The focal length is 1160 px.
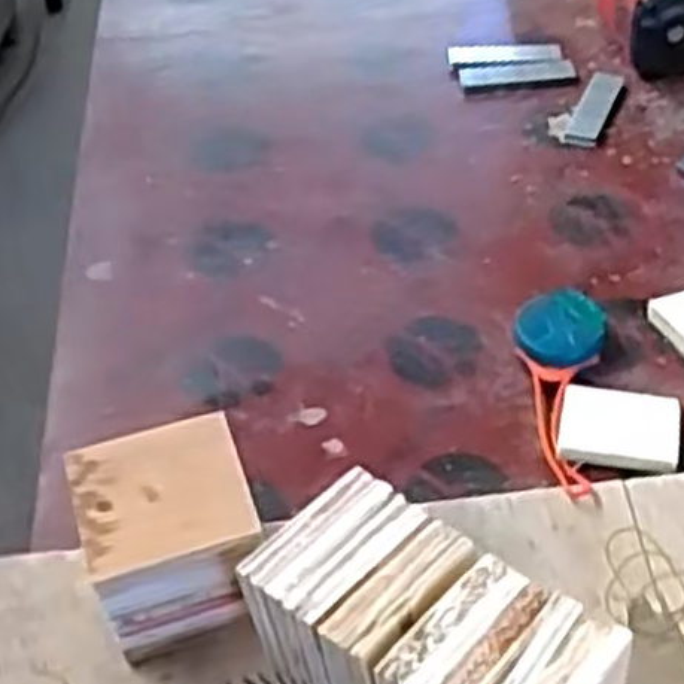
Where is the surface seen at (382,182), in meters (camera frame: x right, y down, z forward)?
(0.035, -0.134, 1.000)

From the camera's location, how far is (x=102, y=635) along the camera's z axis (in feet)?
2.253

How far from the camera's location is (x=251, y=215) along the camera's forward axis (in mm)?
974

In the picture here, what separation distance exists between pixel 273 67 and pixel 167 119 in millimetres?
119

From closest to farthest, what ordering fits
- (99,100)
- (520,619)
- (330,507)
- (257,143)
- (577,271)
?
(520,619) → (330,507) → (577,271) → (257,143) → (99,100)

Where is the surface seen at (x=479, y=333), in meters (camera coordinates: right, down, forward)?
(0.102, -0.007, 0.859)

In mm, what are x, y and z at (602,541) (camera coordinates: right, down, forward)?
(161, 124, 701)

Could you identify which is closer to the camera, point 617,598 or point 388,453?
point 617,598

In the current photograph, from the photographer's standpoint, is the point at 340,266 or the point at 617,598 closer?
the point at 617,598

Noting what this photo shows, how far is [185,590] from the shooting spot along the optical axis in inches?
25.45

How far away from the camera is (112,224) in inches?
40.55

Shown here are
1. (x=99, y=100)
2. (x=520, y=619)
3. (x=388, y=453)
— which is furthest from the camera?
(x=99, y=100)

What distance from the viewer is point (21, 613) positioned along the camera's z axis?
2.325ft

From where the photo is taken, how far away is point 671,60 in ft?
3.427

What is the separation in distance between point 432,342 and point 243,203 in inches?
9.15

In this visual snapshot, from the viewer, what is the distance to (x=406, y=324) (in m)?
0.870

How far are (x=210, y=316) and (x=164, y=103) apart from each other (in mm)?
339

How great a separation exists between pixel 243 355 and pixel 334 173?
230 mm

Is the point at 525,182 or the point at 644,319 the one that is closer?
the point at 644,319

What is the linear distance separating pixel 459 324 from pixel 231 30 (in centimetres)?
49.4

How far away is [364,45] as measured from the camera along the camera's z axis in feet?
3.851

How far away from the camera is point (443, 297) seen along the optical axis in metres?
0.886

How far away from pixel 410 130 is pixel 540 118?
0.116m
